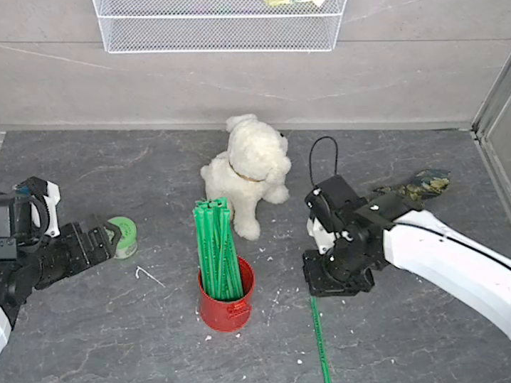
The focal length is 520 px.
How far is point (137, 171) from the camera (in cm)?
115.4
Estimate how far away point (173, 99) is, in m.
1.215
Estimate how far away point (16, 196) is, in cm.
61.0
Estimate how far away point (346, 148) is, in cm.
119.7
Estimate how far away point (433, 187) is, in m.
1.068
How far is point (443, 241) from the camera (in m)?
0.570
